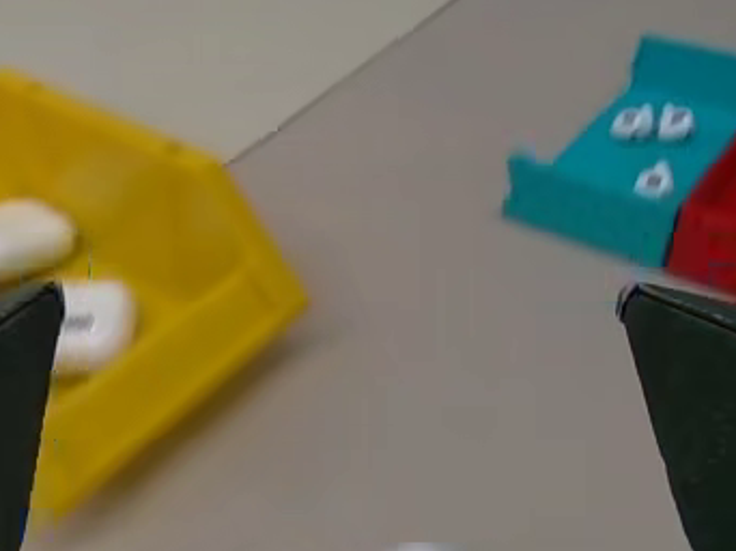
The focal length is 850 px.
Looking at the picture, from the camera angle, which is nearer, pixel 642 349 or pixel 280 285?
pixel 642 349

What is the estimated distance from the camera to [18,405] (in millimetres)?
83

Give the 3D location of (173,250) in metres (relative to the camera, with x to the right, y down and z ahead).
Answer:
(-0.074, -0.009, 0.316)

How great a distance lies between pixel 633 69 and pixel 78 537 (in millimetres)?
368

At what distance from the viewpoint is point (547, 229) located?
0.378 meters

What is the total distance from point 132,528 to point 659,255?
0.229 metres

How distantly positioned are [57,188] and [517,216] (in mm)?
202

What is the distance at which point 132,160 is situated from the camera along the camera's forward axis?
307mm

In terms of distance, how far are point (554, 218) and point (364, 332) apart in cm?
10.2

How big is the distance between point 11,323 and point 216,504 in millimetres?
196

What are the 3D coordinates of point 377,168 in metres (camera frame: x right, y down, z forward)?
(0.004, -0.053, 0.427)

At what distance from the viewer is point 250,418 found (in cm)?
29.5

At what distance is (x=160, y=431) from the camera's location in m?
0.265

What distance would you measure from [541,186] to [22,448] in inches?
12.18

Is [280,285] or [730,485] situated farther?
[280,285]

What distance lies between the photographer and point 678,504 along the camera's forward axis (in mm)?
97

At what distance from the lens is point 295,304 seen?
0.302 meters

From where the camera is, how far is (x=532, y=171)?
368 millimetres

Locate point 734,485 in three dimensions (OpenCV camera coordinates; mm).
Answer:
(35, 20, 86)

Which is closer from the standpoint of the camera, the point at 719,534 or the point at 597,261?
the point at 719,534

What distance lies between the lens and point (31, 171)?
1.180 ft
